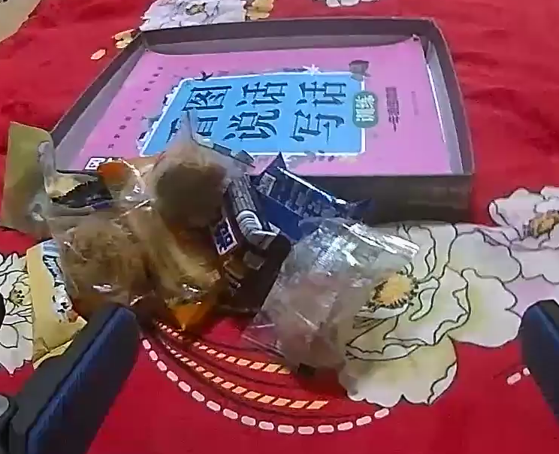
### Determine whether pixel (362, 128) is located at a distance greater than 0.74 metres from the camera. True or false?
false

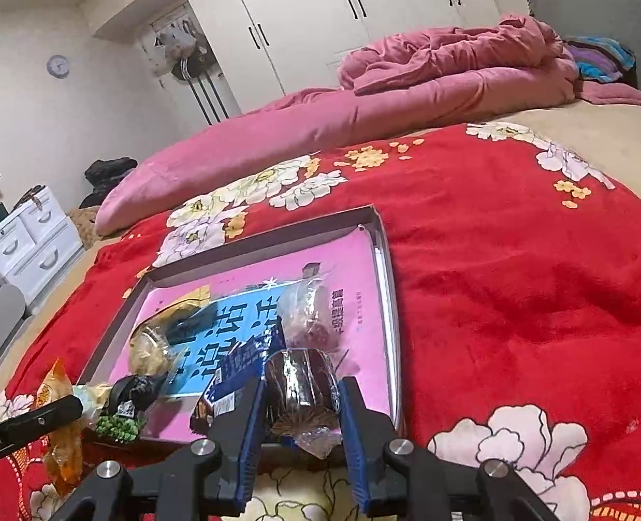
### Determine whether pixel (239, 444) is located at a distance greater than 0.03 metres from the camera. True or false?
true

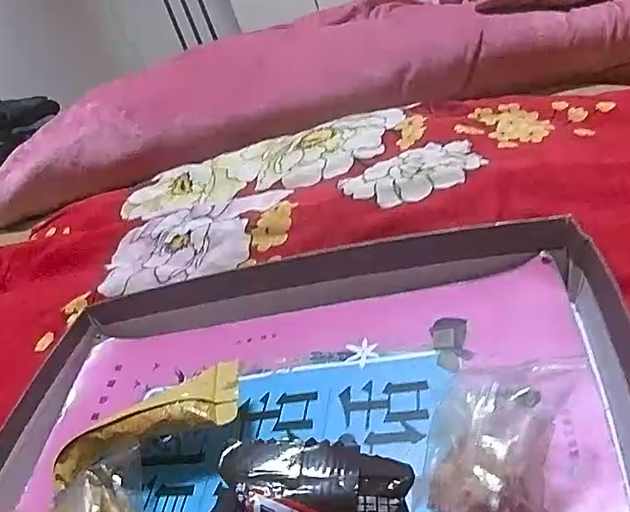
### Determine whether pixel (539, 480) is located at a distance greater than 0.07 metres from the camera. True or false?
true

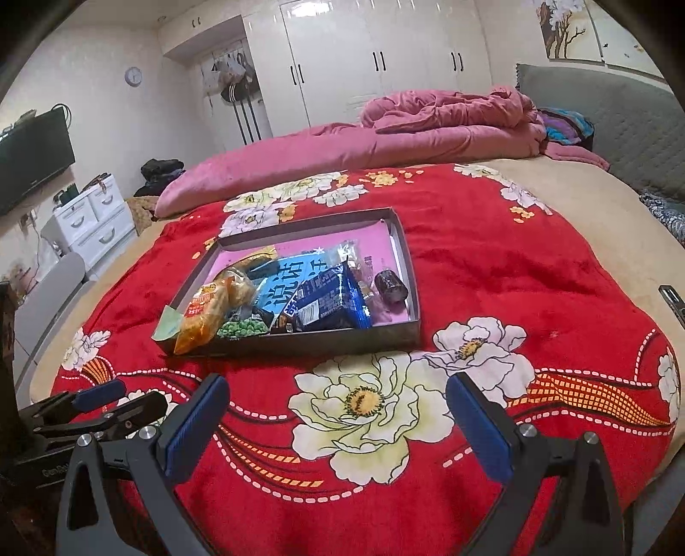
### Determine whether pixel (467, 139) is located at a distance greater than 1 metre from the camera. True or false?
false

